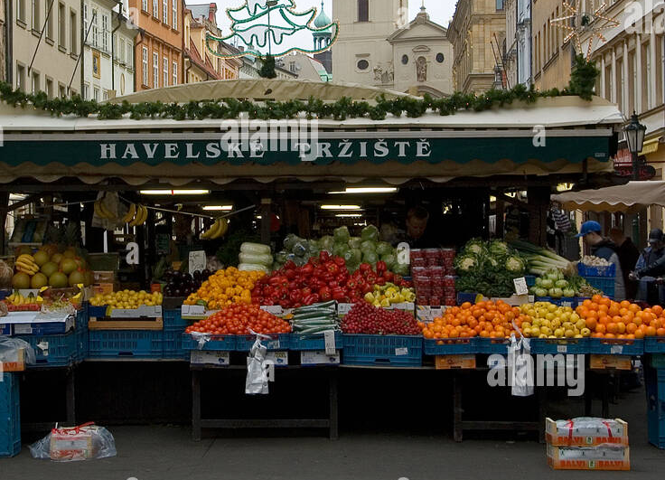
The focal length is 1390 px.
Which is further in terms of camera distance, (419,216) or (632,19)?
(632,19)

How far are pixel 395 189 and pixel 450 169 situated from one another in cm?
92

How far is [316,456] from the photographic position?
1058 cm

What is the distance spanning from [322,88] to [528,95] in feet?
8.19

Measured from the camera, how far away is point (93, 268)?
13.4 meters

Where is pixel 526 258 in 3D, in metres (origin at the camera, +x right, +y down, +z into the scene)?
(1.73, 0.16, 12.59)

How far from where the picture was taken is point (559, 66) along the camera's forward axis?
5848cm

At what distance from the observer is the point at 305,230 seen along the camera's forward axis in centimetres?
1516

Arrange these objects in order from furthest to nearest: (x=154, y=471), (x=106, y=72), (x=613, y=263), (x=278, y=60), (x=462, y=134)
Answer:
1. (x=106, y=72)
2. (x=278, y=60)
3. (x=613, y=263)
4. (x=462, y=134)
5. (x=154, y=471)

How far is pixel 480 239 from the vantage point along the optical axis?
14.0 metres

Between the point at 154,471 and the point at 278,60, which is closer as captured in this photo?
the point at 154,471

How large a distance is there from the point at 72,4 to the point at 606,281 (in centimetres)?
4546

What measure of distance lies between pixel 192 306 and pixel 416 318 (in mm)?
1828

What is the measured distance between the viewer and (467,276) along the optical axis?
39.1ft

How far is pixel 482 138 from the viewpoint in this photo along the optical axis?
12.0 m

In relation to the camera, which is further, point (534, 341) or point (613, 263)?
point (613, 263)

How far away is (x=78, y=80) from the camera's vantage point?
55.9 m

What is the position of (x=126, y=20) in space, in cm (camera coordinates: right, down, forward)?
(-967, -1029, 6462)

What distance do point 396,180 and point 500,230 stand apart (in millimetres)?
3163

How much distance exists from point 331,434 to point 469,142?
109 inches

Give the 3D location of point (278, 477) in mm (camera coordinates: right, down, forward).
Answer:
(-373, 1638, 9683)

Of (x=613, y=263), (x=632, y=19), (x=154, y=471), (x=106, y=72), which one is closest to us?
(x=154, y=471)

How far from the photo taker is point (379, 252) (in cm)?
1257
